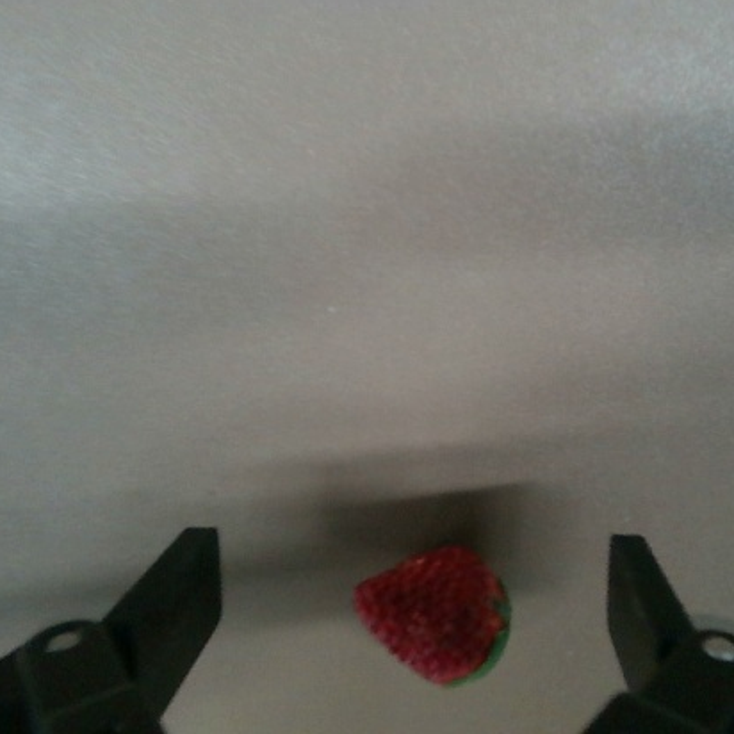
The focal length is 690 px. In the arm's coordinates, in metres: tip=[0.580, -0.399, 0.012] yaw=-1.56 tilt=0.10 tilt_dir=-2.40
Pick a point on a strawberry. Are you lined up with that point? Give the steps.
Strawberry: pixel (435, 608)
Where the gripper would land: (414, 572)
Offset right in the image ≈ 0.005 m
Offset up in the image ≈ -0.007 m
Image right, in the arm's axes = (cos(yaw), sin(yaw)) = (cos(-1.56), sin(-1.56)) = (0.011, -1.000)
Image up, in the arm's axes = (-sin(yaw), cos(yaw)) = (1.000, 0.011)
Move = offset right × image right + offset up × image up = 0.005 × (0.011, -1.000) + (-0.007) × (1.000, 0.011) = (-0.007, -0.005) m
Goal = tip + move = (0.580, -0.399) + (-0.007, -0.005) = (0.573, -0.404) m
Distance to move = √((-0.007)² + (-0.005)²) = 0.009 m
Lined up (within 0.02 m)? 0.009 < 0.02, so yes
